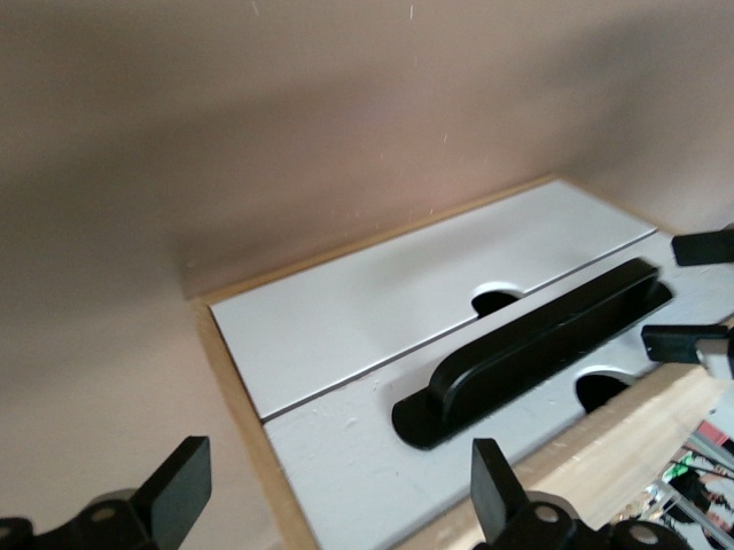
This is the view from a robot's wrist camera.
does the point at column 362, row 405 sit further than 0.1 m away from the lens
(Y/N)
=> Y
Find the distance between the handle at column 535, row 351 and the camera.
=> 0.241 m
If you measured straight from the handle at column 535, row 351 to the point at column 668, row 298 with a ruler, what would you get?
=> 0.119 m
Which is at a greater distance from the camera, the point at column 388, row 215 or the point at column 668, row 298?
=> the point at column 388, row 215
